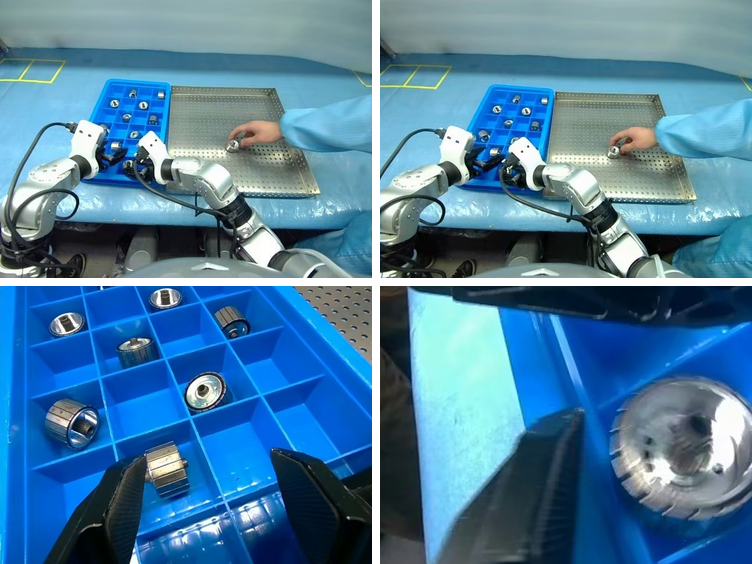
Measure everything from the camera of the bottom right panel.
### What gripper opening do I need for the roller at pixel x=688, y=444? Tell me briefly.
Roughly 4.0 cm.

